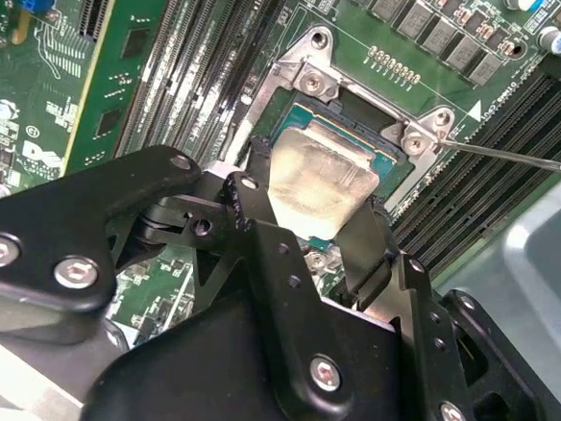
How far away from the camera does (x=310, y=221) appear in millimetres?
156

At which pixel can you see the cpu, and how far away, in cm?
(323,184), 14.6 cm

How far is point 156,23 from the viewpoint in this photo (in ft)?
0.40

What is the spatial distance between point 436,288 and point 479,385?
10.6 cm

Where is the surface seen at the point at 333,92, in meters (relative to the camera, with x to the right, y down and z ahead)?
(0.020, -0.043, 0.139)

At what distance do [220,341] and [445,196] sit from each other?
131 millimetres

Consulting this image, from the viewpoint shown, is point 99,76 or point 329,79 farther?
point 329,79

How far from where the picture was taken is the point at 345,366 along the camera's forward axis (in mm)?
65

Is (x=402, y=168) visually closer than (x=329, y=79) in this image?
No

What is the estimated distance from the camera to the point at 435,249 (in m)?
0.18

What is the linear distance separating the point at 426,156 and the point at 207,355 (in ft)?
0.40

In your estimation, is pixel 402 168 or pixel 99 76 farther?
pixel 402 168

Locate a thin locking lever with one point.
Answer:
[520, 159]

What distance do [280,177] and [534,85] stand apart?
0.10 metres

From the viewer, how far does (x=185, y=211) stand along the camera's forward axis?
10.1cm

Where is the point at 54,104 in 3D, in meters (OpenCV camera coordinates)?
(-0.088, -0.041, 0.148)

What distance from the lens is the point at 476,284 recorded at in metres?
0.18

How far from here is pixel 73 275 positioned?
0.06 metres

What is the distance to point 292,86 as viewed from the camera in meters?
0.14
